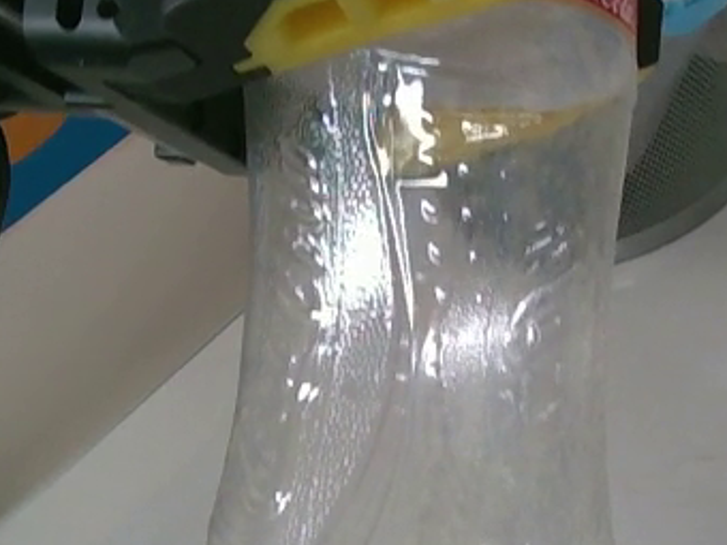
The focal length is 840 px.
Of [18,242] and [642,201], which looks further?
[18,242]

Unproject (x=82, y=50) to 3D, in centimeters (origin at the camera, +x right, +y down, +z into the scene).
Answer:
(-3.6, -2.9, 11.6)

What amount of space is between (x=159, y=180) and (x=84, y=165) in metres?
0.056

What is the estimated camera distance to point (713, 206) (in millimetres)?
478

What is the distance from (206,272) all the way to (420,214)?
570 millimetres

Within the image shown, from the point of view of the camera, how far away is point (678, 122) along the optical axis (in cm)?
48.1

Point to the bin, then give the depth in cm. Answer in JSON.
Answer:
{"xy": [695, 144], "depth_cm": 47.9}

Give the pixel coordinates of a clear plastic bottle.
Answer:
(413, 464)

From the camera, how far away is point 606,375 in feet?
1.410

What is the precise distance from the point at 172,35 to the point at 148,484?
1.561 feet

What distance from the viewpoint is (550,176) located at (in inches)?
5.94

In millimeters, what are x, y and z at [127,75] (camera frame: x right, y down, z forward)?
(-33, -28, 125)

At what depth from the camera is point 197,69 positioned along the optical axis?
0.407ft

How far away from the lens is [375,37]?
0.120 m

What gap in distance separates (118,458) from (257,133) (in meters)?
0.469

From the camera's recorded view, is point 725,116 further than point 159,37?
Yes

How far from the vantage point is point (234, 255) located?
715 millimetres

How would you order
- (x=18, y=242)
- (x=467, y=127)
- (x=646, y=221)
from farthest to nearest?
1. (x=18, y=242)
2. (x=646, y=221)
3. (x=467, y=127)

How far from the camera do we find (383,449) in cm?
15.1
